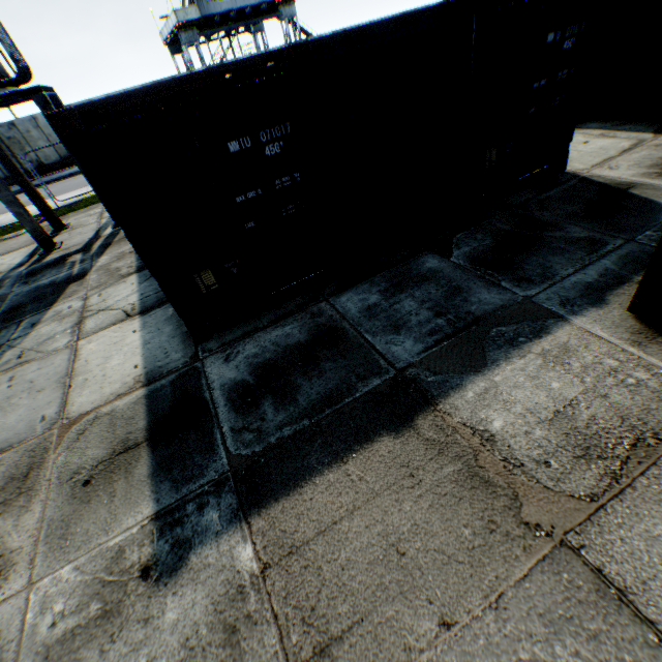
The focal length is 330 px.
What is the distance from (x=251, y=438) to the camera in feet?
11.7

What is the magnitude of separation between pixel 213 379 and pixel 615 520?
4187mm

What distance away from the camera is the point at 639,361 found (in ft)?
10.8

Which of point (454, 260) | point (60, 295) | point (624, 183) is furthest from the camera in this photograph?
point (60, 295)

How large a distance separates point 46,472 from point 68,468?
0.29 meters

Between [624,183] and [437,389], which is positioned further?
[624,183]

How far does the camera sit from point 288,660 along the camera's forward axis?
221 cm

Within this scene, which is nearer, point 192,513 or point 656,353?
point 192,513

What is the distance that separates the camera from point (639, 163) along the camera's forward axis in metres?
6.33

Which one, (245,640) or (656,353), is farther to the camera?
(656,353)

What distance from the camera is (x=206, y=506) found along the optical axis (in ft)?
10.2

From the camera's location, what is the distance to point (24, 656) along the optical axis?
2.53m

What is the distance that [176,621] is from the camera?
250cm

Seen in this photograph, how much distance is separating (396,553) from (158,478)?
2475 millimetres

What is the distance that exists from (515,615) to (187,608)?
234 cm

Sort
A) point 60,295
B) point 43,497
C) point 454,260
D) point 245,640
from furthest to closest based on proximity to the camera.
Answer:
point 60,295 > point 454,260 > point 43,497 > point 245,640

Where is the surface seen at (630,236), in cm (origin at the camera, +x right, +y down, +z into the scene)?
(431, -136, 476)

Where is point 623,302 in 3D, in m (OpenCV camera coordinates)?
(3.42, -0.33, 3.88)

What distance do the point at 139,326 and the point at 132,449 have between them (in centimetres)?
267

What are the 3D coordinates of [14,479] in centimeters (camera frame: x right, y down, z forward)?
(-366, 172, 383)

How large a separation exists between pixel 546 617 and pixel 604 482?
110 cm

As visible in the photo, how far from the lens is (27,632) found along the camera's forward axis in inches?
104

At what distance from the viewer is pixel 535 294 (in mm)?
4289
